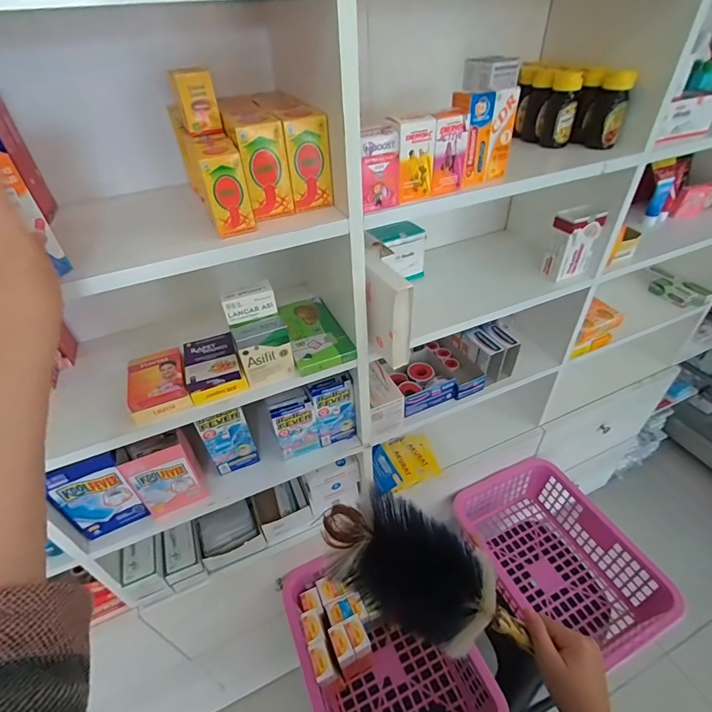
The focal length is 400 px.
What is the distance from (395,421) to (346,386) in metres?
0.148

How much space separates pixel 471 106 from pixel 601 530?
3.173 ft

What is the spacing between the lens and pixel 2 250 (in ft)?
1.006

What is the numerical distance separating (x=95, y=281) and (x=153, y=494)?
1.258ft

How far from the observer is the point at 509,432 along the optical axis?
105.7 cm

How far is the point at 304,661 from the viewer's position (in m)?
0.772

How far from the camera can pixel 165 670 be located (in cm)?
108.5

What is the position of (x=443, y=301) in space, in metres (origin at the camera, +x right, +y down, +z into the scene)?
(0.226, -0.141, 1.043)

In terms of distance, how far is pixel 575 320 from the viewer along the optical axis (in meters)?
0.840

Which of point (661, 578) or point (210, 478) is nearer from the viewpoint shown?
point (210, 478)

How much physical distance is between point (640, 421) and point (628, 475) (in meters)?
0.274

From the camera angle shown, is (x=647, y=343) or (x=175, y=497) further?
(x=647, y=343)

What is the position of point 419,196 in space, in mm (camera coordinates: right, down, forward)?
(81, -202, 512)

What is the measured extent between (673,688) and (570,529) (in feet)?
2.070

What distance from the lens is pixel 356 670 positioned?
2.824 ft

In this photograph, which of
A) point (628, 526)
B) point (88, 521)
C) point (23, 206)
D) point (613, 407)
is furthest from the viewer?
point (628, 526)

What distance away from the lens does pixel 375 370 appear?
0.785m

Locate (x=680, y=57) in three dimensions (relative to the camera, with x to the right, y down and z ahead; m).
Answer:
(0.443, -0.407, 0.549)

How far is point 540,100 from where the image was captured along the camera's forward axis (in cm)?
64.2

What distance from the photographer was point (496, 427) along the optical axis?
1.054 m

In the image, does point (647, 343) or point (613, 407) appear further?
point (613, 407)

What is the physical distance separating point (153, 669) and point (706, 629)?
1.840m

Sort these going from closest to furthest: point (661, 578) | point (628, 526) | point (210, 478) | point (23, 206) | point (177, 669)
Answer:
point (23, 206), point (210, 478), point (661, 578), point (177, 669), point (628, 526)
